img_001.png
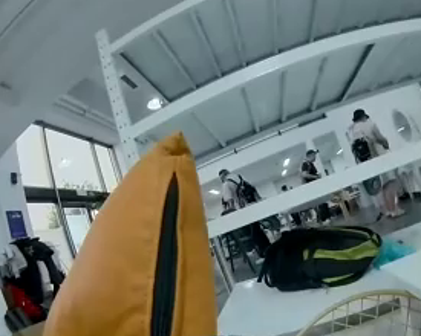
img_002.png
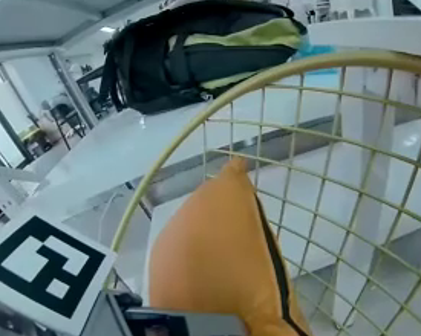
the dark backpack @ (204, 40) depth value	445 millimeters.
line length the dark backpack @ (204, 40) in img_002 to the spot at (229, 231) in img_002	389 millimeters.
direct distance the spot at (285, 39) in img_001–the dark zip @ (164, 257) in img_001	1367 millimeters.
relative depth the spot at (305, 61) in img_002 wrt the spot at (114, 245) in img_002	-150 millimeters.
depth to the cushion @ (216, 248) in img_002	201 millimeters.
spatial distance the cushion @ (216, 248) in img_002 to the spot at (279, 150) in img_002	924 millimeters.
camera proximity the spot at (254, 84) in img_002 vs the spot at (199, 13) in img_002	The spot at (254, 84) in img_002.
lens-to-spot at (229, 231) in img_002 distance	208 millimeters.
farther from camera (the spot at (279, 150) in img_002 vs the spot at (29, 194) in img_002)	The spot at (279, 150) in img_002.
